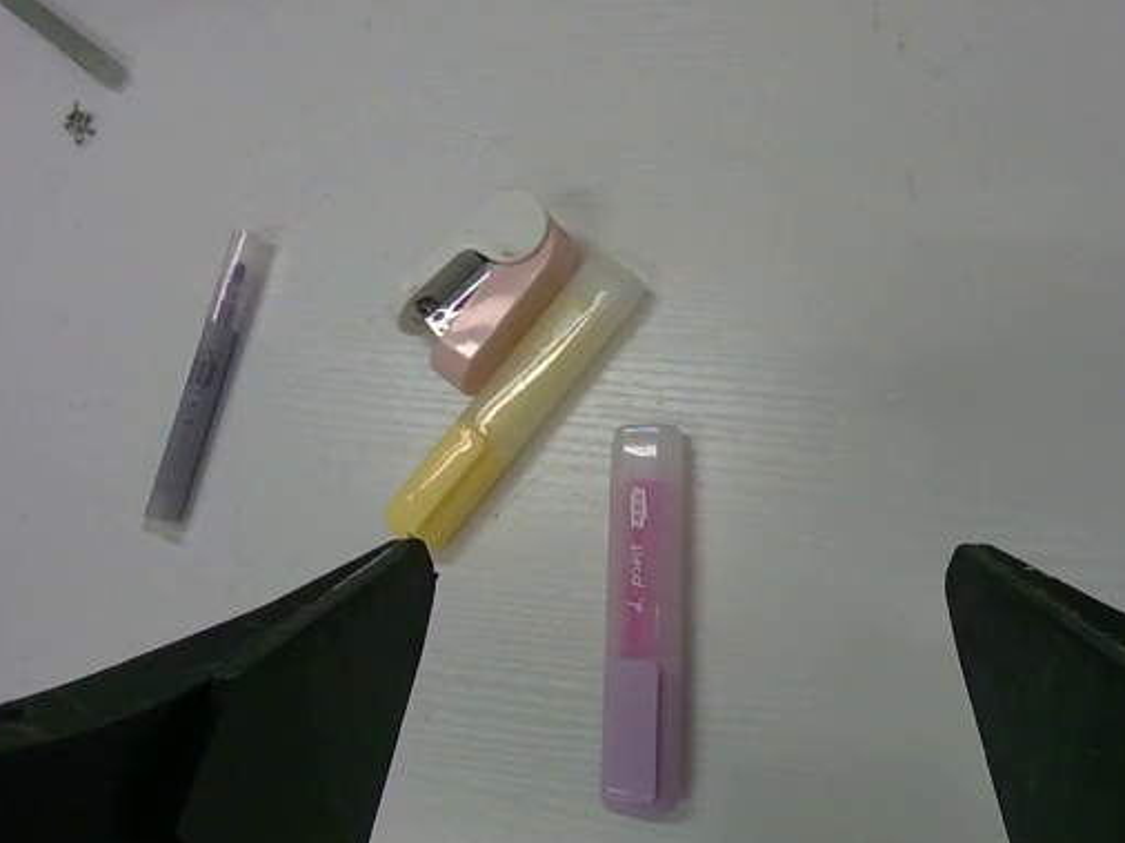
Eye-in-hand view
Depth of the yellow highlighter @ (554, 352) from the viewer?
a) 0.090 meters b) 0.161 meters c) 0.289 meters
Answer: c
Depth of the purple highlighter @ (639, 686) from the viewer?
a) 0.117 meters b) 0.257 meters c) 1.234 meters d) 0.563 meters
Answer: b
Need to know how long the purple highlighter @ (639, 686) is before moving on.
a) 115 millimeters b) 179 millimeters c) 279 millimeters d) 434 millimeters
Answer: a
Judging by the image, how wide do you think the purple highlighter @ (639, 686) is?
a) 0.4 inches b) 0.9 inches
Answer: b
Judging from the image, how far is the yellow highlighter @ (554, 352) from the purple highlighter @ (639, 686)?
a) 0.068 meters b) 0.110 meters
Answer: b
